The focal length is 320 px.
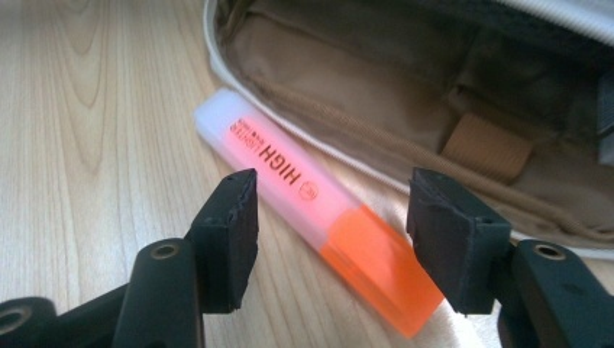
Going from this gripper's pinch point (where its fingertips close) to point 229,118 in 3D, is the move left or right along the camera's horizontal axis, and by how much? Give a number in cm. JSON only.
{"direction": "left", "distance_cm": 4.1}

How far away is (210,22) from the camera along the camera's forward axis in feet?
0.535

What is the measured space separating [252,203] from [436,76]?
10.1 cm

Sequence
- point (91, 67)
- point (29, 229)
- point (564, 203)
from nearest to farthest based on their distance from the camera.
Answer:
1. point (564, 203)
2. point (29, 229)
3. point (91, 67)

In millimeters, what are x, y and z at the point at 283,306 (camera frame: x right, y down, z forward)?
(-8, 48, 114)

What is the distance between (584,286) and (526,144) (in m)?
0.075

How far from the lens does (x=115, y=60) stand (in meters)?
0.172

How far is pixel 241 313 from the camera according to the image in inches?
4.49

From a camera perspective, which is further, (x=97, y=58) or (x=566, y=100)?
(x=97, y=58)

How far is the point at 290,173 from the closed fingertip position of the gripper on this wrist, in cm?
1.8

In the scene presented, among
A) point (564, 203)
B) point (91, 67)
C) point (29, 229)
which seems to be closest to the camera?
point (564, 203)

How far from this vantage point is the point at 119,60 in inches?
6.77

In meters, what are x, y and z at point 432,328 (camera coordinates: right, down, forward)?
(0.043, 0.053, 0.106)

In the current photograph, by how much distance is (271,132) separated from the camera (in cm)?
12.8

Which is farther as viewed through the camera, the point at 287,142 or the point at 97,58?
the point at 97,58

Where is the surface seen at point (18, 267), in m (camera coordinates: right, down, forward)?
(-0.119, 0.039, 0.129)

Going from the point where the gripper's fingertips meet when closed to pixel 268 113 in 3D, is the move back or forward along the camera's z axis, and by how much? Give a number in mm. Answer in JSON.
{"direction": "forward", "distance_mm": 25}

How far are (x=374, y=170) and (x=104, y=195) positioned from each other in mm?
118

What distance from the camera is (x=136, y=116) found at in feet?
0.508

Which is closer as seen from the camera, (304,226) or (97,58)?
(304,226)

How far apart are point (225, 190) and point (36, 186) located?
120mm

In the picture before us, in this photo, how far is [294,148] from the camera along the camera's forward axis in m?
0.125

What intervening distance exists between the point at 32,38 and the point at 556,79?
276 millimetres

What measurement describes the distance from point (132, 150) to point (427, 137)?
13.3 centimetres

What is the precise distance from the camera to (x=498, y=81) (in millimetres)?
130

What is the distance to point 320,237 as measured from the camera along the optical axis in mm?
111

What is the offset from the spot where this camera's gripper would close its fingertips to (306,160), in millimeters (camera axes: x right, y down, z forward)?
(-9, -12, 9)
